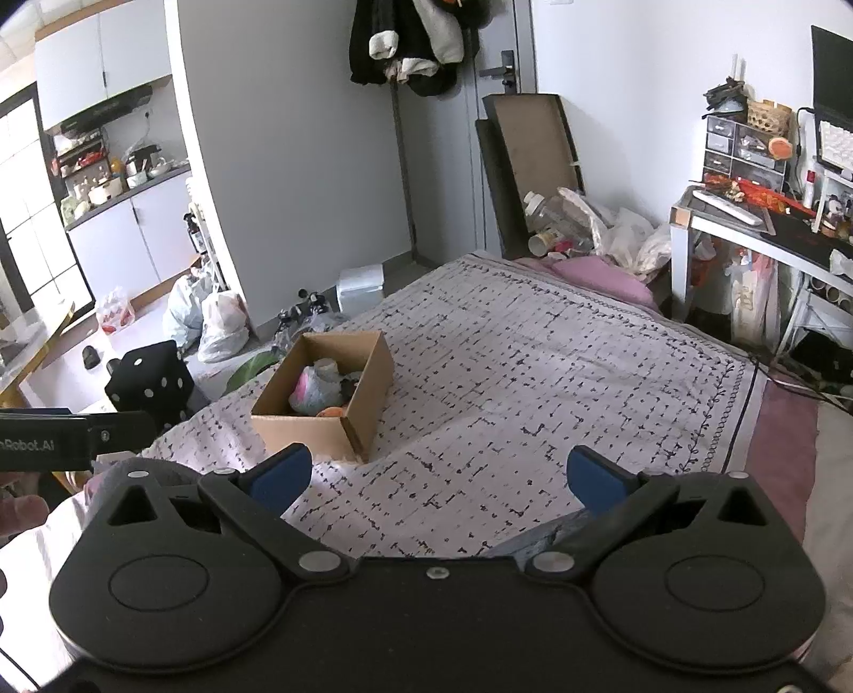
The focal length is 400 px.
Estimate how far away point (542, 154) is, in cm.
110.3
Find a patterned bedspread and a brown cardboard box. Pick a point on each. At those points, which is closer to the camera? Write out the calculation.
Patterned bedspread: at (533, 373), depth ~ 65.0 cm
Brown cardboard box: at (299, 429), depth ~ 51.0 cm
Comparison: 51.0 < 65.0
Answer: brown cardboard box
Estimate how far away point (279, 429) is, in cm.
51.8
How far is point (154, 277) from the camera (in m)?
2.179
